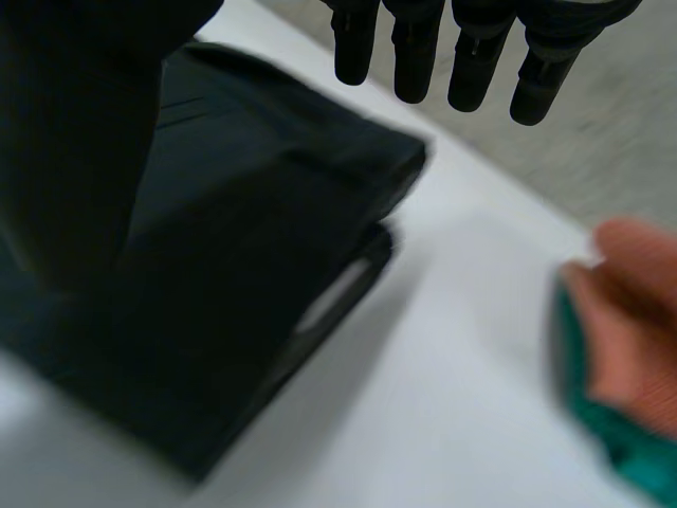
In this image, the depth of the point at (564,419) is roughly 10 inches.
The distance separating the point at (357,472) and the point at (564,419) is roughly 6 inches.
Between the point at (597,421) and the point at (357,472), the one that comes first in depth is the point at (357,472).
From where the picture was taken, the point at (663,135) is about 20 inches away.
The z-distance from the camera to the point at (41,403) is 5 inches.
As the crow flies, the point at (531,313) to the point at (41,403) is 13 inches.
